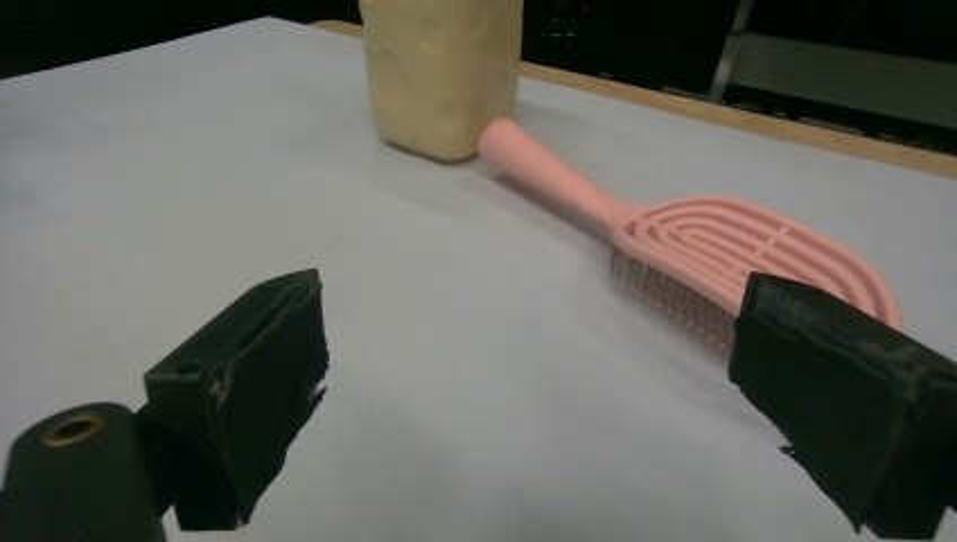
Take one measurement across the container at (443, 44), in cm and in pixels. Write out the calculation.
True size ≈ 9.8 cm
Opposite edges: (369, 80), (517, 80)
Size in pixels = 517 - 369 = 148 px
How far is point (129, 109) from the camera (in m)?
0.396
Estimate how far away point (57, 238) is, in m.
0.264
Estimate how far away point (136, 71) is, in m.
0.466
